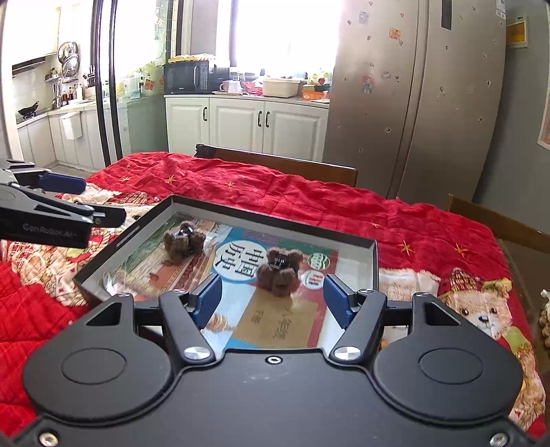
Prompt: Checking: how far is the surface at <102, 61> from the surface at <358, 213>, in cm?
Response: 188.2

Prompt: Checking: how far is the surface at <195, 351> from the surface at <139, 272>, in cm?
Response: 28.0

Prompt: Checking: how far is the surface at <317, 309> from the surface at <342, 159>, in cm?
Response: 115.6

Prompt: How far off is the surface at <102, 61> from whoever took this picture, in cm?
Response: 123.2

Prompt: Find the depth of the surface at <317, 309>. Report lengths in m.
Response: 0.265

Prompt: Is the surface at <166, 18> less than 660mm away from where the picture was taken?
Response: no

